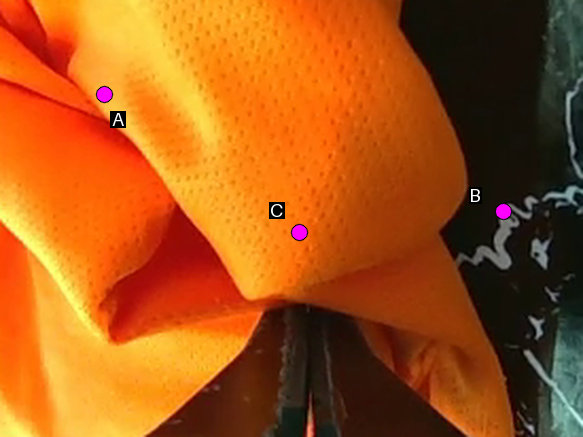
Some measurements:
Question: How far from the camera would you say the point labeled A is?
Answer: about 0.108 m

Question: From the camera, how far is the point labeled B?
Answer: about 0.114 m

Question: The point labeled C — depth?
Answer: about 0.101 m

